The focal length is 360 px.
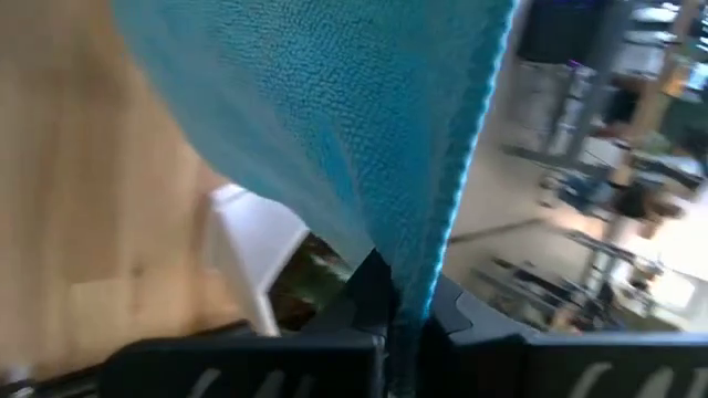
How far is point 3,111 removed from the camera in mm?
231

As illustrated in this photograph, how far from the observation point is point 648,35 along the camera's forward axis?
7.570 feet

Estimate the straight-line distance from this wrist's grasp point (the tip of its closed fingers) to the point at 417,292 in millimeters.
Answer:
35

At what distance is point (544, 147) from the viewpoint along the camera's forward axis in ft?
9.86

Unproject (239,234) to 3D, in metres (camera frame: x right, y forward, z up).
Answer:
(-0.107, 0.321, -0.031)

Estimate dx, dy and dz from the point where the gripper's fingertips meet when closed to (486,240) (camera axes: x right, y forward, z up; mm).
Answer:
(1058, 2910, -323)

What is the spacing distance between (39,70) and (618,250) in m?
3.96

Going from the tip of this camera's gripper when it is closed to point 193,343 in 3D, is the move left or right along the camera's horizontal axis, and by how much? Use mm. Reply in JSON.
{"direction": "left", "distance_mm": 27}

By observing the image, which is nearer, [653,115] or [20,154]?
[20,154]

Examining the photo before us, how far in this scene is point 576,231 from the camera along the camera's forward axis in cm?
337.5

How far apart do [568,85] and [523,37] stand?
1.719 ft

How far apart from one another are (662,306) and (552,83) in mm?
2239

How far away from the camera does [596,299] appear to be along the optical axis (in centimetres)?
305.8

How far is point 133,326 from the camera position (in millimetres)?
338

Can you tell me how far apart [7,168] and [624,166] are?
3425mm

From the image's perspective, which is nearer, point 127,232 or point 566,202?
point 127,232

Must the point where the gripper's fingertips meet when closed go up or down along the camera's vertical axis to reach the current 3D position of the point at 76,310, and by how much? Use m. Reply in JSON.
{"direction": "down", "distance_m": 0.074}

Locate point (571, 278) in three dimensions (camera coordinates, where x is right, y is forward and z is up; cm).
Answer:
(202.3, 340.1, -74.5)

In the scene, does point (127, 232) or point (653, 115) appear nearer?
point (127, 232)

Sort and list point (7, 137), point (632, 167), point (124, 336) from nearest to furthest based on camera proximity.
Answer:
1. point (7, 137)
2. point (124, 336)
3. point (632, 167)

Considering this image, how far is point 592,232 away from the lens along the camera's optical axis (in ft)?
10.88

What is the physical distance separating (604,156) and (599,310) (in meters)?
1.27

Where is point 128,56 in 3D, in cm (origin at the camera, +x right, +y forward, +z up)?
(-17.3, 26.8, 10.8)

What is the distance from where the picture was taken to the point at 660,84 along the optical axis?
233.9cm

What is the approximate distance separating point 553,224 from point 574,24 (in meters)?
1.84

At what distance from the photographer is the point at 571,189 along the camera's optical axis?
10.714ft

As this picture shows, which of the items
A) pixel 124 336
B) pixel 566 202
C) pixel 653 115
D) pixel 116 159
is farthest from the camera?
pixel 566 202
